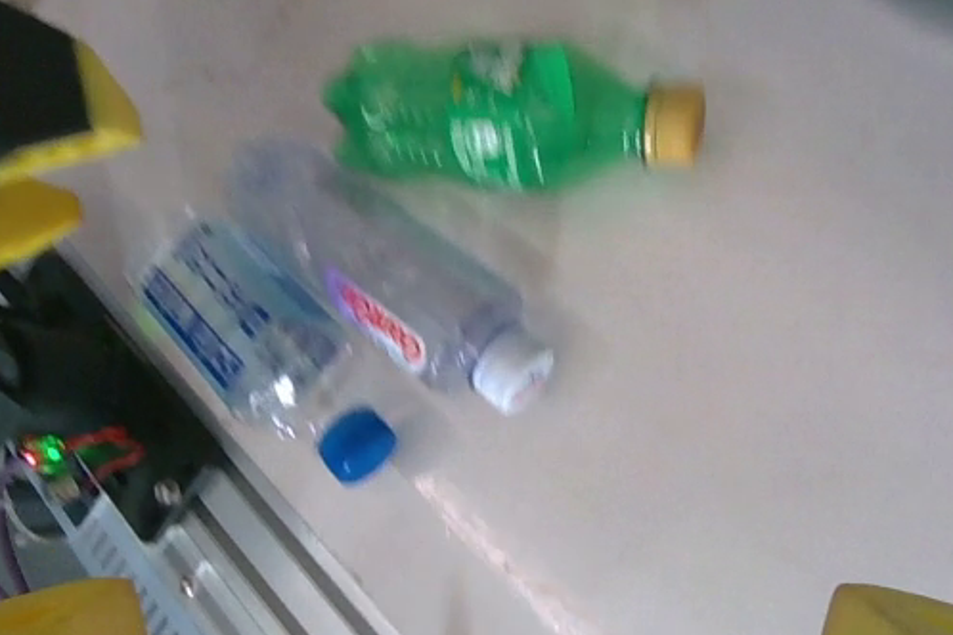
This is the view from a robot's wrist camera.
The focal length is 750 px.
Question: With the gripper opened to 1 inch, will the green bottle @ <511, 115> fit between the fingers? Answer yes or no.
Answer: no

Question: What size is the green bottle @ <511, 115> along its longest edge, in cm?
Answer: Roughly 15.3 centimeters.

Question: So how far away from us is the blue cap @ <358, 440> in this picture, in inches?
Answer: It's about 12.7 inches away.

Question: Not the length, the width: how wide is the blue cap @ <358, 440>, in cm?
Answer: 3.2 centimeters, roughly.

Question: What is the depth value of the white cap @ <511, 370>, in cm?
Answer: It's 29.4 centimeters away.

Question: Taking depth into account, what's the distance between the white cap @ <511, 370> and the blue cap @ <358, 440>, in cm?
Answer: They're about 7.6 centimeters apart.

